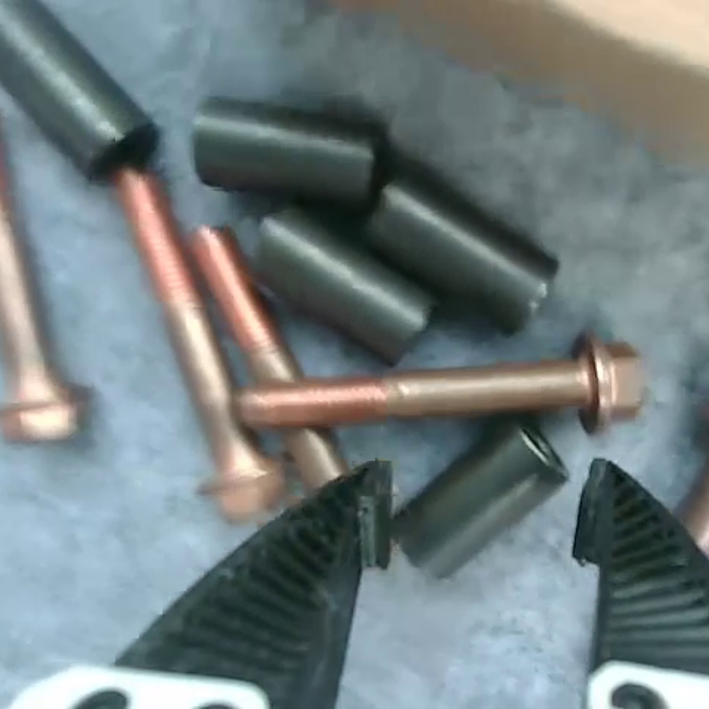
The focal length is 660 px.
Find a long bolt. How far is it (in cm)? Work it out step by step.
Location: (247, 486)
Edges: (115, 176), (256, 514)
Apparent size = √((256 - 115)² + (514 - 176)²) = 366 px
Physical size ≈ 7.5 cm
Distance from the camera = focal length × physical size / apparent size = 660 × 7.5 / 366 = 13.5 cm
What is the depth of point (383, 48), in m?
0.13
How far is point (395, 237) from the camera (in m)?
0.12
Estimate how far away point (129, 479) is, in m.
0.15
